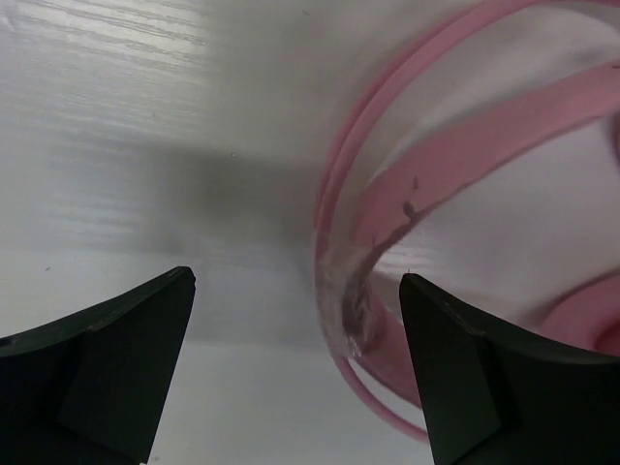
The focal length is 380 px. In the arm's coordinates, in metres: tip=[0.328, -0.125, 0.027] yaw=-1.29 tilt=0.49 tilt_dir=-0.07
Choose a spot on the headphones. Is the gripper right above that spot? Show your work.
Headphones: pixel (452, 159)
Where the gripper would land: (287, 254)
Offset right in the image ~ 0.069 m
Offset up in the image ~ 0.041 m
Image right, in the arm's axes = (cos(yaw), sin(yaw)) = (cos(-1.29), sin(-1.29)) = (0.277, -0.961)
Image up, in the arm's axes = (-sin(yaw), cos(yaw)) = (0.961, 0.277)
Move = offset right * image right + offset up * image up = 0.069 * (0.277, -0.961) + 0.041 * (0.961, 0.277) = (0.059, -0.055) m
New position = tip + move = (0.328, -0.125) + (0.059, -0.055) = (0.387, -0.180) m
Length of the move = sqrt(0.059**2 + (-0.055)**2) = 0.081 m
Lined up (within 0.02 m)? 0.081 >= 0.02, so no
